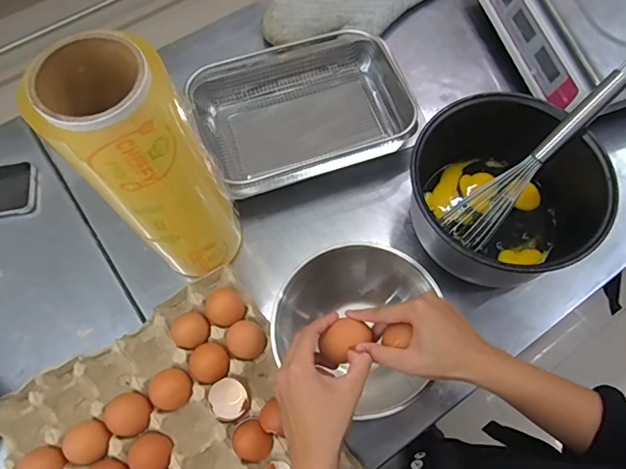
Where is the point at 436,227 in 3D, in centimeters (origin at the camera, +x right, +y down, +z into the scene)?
(13.9, -0.7, 52.2)

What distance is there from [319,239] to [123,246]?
0.262 meters

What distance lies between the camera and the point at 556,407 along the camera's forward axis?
40.2 cm

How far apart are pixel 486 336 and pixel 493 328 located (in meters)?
0.014

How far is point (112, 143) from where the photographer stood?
0.384 metres

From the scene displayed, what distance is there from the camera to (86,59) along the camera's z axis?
1.352 ft

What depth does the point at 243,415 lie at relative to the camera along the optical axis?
53.7 cm

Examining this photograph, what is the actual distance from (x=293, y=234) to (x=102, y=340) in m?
0.271

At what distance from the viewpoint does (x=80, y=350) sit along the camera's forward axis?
60.6cm

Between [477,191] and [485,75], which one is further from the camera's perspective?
[485,75]

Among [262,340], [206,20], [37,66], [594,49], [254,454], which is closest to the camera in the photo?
[37,66]

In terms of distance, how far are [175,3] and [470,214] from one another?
1.997 m

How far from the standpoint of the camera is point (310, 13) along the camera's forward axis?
2.524 feet

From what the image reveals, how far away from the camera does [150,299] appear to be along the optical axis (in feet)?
2.085

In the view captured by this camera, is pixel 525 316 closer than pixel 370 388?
No

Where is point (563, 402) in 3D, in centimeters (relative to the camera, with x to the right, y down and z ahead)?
(22.2, 15.0, 40.3)

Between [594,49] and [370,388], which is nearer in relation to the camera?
[370,388]

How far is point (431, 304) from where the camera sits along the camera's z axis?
1.492 feet

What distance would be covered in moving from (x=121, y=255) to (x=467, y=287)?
18.10 inches

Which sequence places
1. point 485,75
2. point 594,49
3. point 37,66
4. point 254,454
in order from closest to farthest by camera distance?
point 37,66 → point 254,454 → point 594,49 → point 485,75

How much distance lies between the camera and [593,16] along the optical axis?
65.0 cm

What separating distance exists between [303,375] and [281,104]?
460mm

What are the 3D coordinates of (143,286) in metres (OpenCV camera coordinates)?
(-0.218, 0.069, 0.643)
